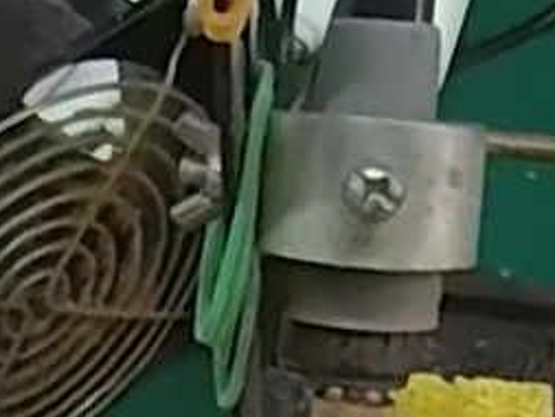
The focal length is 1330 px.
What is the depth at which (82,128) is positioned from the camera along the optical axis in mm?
264

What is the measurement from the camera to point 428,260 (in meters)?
0.184

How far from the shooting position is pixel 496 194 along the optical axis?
1.260 ft

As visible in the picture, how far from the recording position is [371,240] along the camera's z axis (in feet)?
0.598

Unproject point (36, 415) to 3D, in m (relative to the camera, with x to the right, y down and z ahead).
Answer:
(-0.058, 0.050, 0.317)

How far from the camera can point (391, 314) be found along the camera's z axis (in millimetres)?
197

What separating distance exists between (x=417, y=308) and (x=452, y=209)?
2.1 centimetres

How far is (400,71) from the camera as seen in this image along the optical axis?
0.636 feet

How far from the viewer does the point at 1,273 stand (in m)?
0.273

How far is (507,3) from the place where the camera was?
0.428m

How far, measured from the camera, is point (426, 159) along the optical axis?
0.593 feet

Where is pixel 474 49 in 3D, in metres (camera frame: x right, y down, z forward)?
(0.060, -0.048, 0.416)

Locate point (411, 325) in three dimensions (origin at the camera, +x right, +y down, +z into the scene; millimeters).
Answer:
(19, 17, 198)

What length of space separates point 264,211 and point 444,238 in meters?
0.025
